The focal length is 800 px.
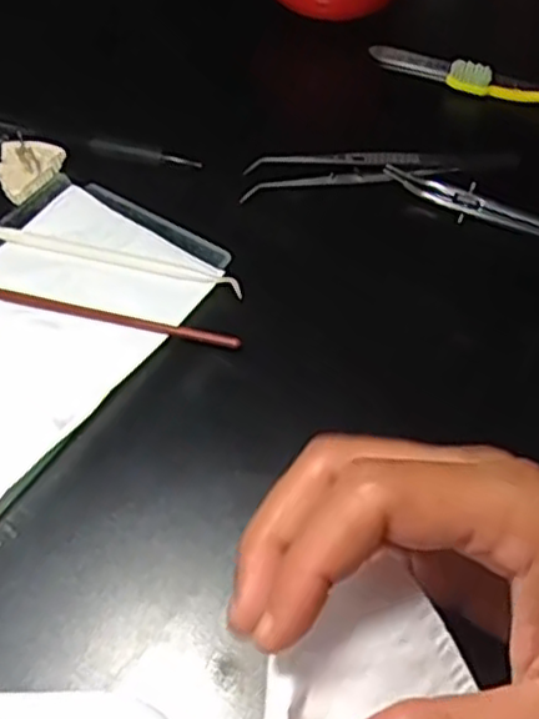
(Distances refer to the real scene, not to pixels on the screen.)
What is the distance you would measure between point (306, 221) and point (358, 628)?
222 mm

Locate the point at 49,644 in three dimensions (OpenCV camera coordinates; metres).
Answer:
(-0.073, 0.095, 0.287)

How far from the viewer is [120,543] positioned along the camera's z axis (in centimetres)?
30.7

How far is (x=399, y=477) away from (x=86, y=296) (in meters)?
0.20

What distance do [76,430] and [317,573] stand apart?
0.15 m

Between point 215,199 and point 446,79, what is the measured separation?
157mm

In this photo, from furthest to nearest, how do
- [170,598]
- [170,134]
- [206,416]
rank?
[170,134] → [206,416] → [170,598]

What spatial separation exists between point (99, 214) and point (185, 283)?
61 mm

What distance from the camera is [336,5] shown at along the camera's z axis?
0.45 m

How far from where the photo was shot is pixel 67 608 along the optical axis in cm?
29.5

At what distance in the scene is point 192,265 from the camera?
0.36 meters

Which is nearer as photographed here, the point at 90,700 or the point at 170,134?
the point at 90,700

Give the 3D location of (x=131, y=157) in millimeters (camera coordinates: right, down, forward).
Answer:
(-68, -101, 400)

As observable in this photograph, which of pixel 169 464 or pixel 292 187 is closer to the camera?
pixel 169 464

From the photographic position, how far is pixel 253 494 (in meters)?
0.32

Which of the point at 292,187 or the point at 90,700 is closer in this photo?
the point at 90,700

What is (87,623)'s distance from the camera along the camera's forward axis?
0.29 metres

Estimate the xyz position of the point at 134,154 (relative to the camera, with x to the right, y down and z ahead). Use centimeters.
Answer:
(-6.7, -10.3, 40.0)

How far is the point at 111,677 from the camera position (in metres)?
0.28

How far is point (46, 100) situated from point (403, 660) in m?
0.65

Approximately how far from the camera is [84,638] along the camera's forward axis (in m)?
0.29

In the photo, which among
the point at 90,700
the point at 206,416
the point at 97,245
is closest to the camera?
the point at 90,700

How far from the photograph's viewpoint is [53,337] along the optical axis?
13.61 inches
